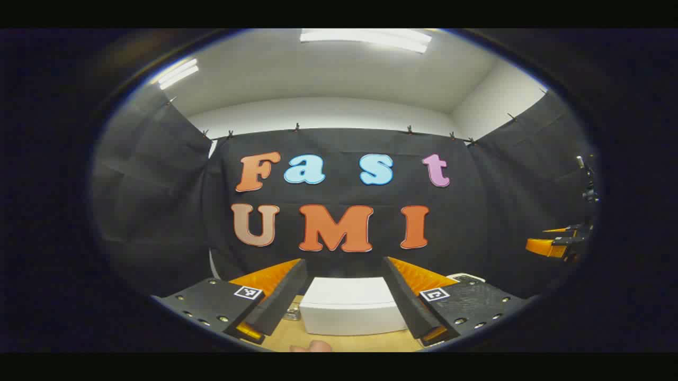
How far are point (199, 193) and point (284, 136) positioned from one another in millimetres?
691

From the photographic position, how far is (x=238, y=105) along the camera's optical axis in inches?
55.40

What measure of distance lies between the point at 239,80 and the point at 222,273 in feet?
5.953

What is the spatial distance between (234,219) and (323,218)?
50.5cm

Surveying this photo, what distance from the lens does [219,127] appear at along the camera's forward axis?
137.7 centimetres

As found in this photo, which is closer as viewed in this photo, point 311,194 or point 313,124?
point 311,194

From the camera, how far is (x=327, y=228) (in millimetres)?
784

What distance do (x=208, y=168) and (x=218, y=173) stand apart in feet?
0.323

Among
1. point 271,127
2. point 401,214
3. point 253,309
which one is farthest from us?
point 271,127

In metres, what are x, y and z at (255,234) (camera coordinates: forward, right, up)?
(0.796, -0.448, -0.245)

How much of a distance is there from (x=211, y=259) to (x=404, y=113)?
2.110 m

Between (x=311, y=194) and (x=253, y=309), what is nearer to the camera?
(x=253, y=309)

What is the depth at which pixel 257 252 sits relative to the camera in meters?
0.783

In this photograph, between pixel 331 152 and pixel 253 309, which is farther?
pixel 331 152

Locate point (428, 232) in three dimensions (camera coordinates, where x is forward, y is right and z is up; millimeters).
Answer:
(674, 402, -201)

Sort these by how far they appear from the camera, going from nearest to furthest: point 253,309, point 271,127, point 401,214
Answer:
1. point 253,309
2. point 401,214
3. point 271,127

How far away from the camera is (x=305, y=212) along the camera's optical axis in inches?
31.08

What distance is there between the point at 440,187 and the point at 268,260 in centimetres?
96.5

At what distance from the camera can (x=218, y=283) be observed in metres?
0.071

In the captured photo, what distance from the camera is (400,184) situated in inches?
30.08

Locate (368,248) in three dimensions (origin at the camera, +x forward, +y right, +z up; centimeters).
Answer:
(76.6, 14.1, -29.9)

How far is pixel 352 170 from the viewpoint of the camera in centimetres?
82.2

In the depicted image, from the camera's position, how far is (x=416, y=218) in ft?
2.308
